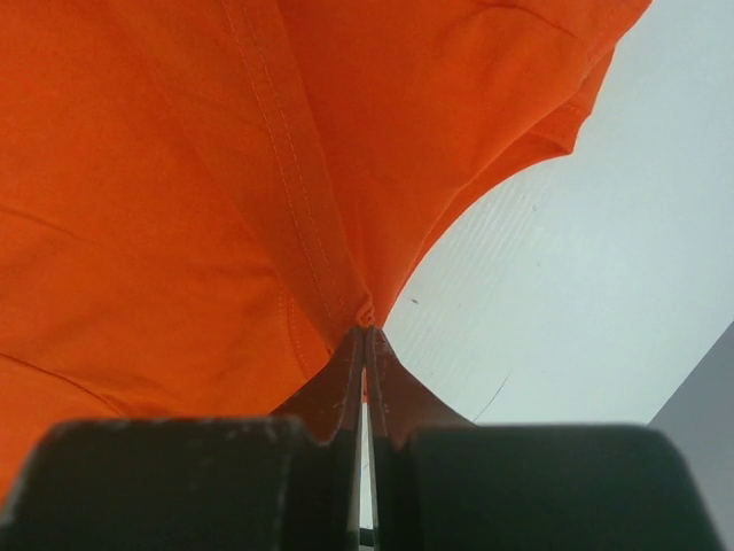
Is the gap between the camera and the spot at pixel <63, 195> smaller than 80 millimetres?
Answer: No
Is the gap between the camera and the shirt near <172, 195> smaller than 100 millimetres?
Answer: No
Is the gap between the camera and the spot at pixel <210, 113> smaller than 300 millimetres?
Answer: Yes
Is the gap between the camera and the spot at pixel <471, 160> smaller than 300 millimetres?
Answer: Yes
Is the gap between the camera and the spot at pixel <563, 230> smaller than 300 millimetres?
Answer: Yes
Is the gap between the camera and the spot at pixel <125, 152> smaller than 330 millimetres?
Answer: Yes
